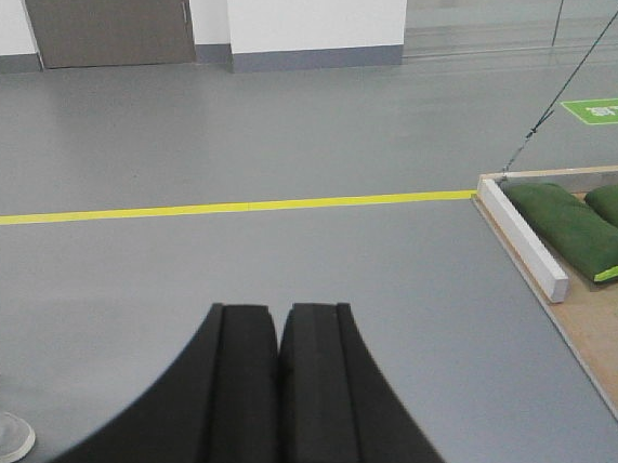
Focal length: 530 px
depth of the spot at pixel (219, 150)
219.3 centimetres
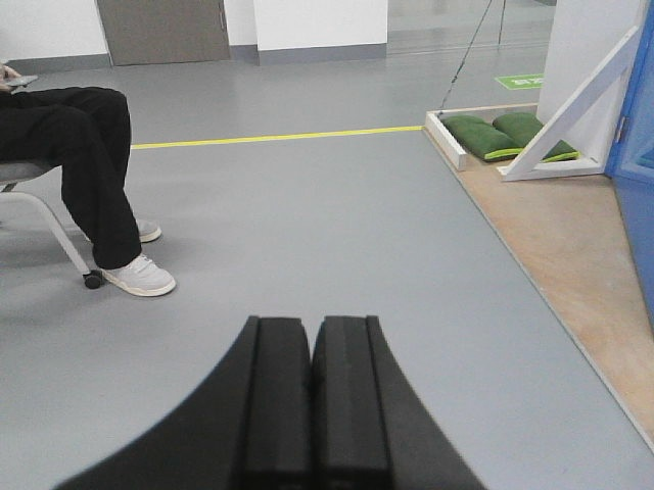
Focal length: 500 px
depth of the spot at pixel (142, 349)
135.7 centimetres
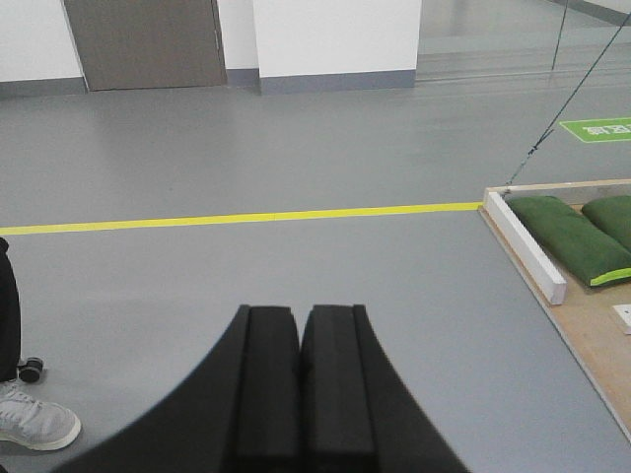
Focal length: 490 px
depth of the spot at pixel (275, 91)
304.3 centimetres
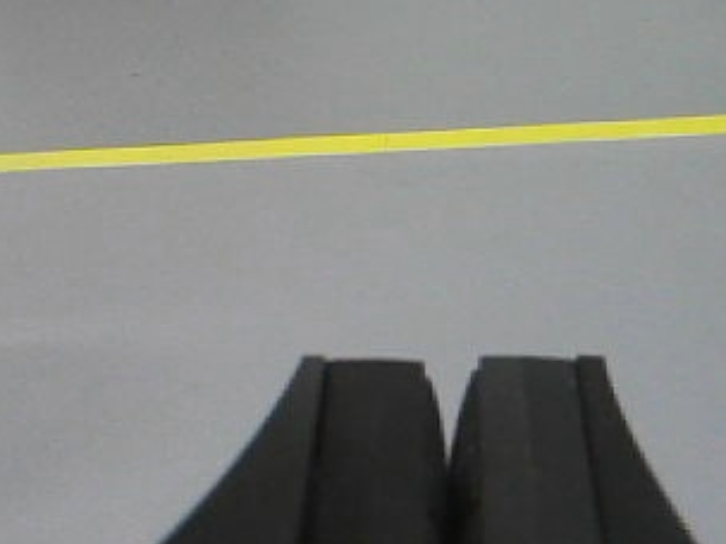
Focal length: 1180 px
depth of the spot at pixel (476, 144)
179.3 centimetres
